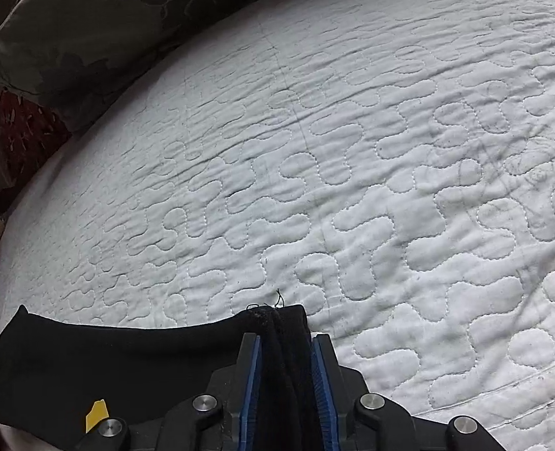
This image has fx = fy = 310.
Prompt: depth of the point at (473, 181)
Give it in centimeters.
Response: about 13.0cm

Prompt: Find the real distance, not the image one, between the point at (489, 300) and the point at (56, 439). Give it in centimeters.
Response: about 35.5cm

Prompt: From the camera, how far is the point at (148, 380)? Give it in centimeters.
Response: about 17.1cm

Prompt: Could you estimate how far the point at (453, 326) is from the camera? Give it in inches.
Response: about 4.4in

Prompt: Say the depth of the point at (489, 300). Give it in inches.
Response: about 4.2in

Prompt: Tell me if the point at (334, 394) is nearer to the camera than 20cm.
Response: yep

